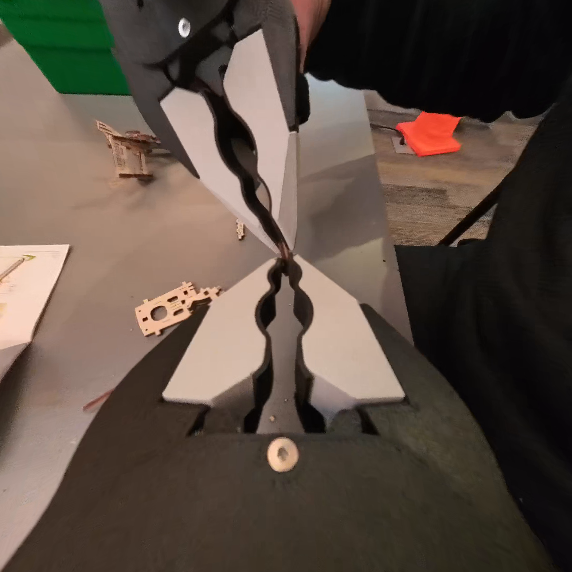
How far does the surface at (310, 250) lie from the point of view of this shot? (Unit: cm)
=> 24.7
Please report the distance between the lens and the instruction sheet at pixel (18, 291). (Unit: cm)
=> 20.0
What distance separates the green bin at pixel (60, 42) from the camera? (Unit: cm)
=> 28.2
